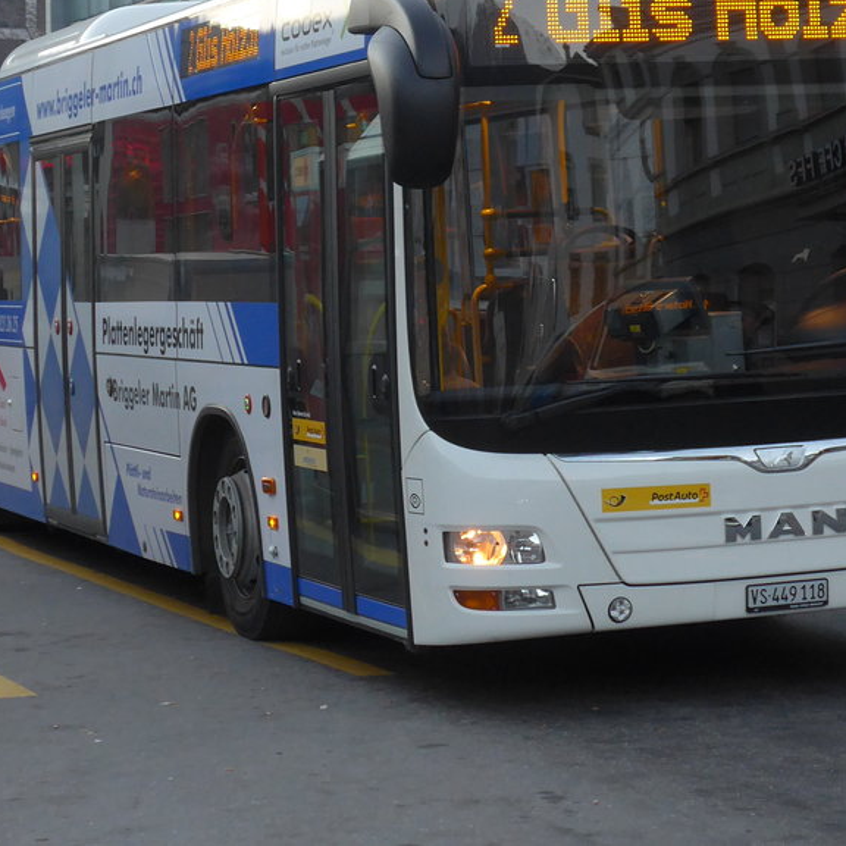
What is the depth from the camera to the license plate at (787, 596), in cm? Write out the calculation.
Opposite edges: (745, 600), (829, 592)
Physical size across the view ≈ 29.1 cm
Apparent size = √((829 - 745)² + (600 - 592)²) = 84 px
Focal length ≈ 3000 px
Distance from the camera = focal length × physical size / apparent size = 3000 × 29.1 / 84 = 1039.3 cm
